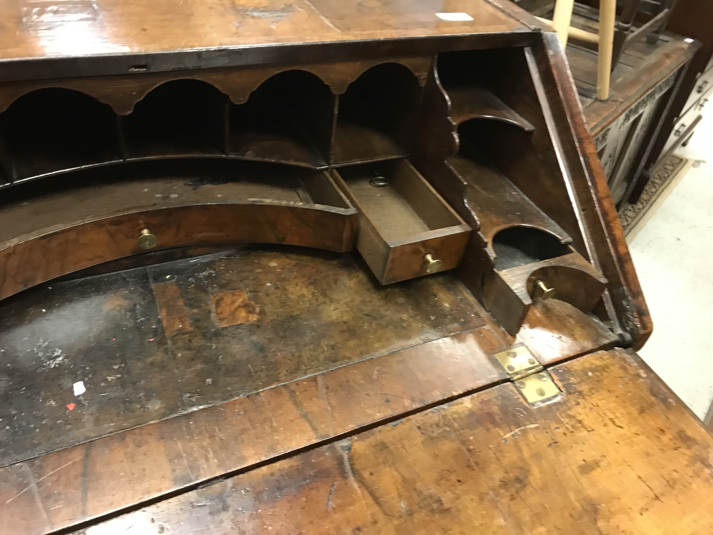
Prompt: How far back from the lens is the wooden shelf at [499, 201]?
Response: 88.4 cm

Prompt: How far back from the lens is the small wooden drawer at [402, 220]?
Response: 87.6 cm

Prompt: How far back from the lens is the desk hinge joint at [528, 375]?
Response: 75.5 cm

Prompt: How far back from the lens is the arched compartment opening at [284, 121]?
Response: 88.1 cm

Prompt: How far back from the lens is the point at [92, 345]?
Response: 72.3 cm

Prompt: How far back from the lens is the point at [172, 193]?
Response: 81.6 cm

